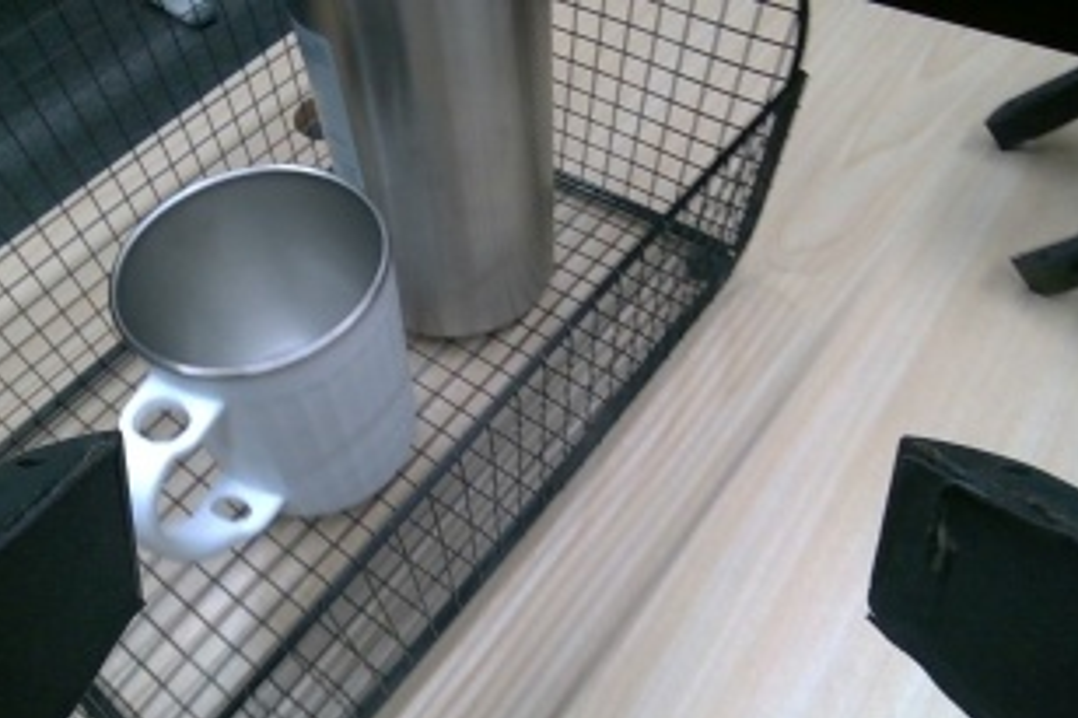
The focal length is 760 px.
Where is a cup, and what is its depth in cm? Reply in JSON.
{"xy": [250, 285], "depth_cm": 28.2}
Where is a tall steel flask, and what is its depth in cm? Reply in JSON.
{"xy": [432, 68], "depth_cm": 23.2}
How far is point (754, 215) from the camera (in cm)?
33.0
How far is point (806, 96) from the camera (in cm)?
41.4
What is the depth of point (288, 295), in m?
0.29
